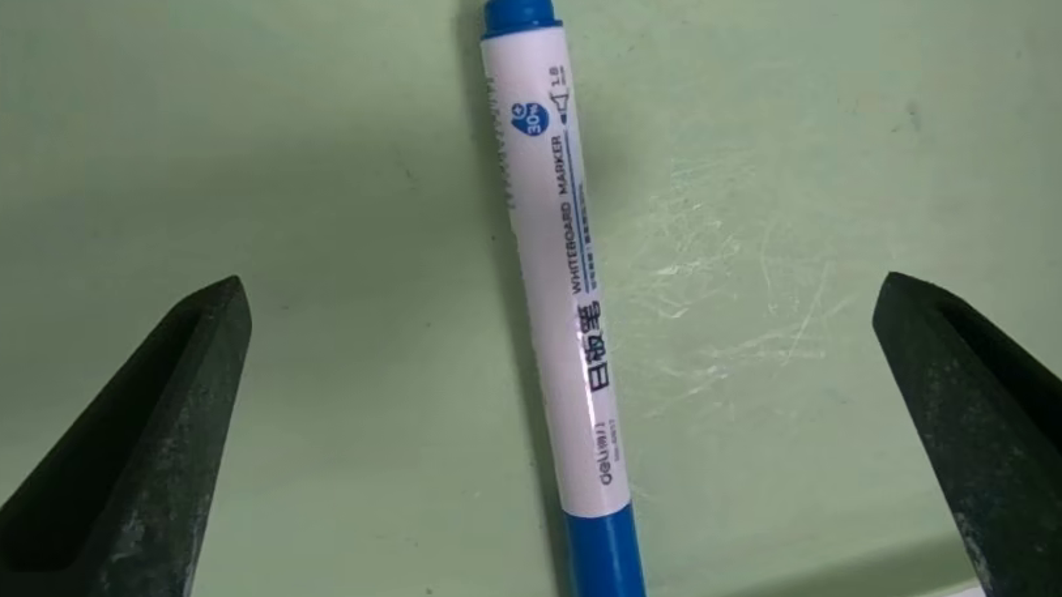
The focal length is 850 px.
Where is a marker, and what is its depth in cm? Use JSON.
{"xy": [523, 46], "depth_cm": 15.5}
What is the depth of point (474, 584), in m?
0.198
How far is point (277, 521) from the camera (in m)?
0.188
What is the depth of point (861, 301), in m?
0.193
